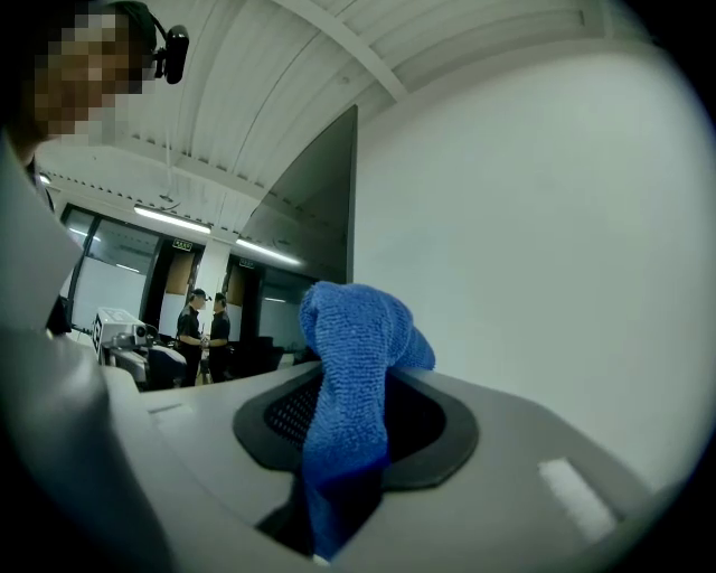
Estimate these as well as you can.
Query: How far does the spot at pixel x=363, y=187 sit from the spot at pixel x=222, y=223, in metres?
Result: 2.966 metres.
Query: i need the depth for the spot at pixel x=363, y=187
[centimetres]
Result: 86.1 centimetres.
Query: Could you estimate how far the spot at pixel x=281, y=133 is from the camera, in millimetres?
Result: 1153 millimetres.
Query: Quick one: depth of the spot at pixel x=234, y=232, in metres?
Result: 2.745 metres.
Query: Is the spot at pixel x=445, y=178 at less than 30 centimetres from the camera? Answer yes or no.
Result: No.
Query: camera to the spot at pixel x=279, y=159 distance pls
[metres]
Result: 1.427 metres.
